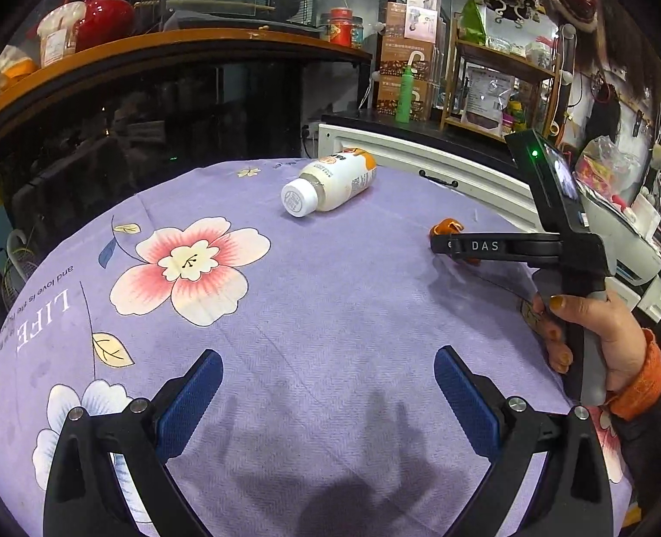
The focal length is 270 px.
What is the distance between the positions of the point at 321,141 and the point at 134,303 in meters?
0.743

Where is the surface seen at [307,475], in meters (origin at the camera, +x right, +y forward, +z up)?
(-0.012, 0.110, -0.111)

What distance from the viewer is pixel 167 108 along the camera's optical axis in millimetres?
1283

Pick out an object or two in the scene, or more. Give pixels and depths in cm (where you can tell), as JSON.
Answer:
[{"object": "wooden shelf", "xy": [155, 45]}, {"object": "red vase", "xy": [103, 16]}, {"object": "purple flowered cloth", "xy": [327, 287], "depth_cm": 21.8}, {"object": "bamboo rack", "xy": [510, 60]}]

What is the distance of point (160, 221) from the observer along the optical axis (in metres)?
0.284

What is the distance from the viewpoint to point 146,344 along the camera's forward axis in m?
0.160

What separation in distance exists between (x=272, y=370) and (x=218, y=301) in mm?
77

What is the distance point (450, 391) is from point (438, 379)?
0.51 inches

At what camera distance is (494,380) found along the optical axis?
0.507ft

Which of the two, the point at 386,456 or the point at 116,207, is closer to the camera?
the point at 386,456

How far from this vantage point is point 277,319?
190mm

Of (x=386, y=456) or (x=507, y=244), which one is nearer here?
(x=386, y=456)

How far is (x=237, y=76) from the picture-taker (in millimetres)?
1106

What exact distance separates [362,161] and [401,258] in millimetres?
140

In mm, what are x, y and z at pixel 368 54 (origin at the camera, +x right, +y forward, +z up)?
(150, 779, 841)

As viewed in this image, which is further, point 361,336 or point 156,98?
point 156,98

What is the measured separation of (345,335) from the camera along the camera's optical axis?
184 mm

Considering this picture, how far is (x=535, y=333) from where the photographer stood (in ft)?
0.609
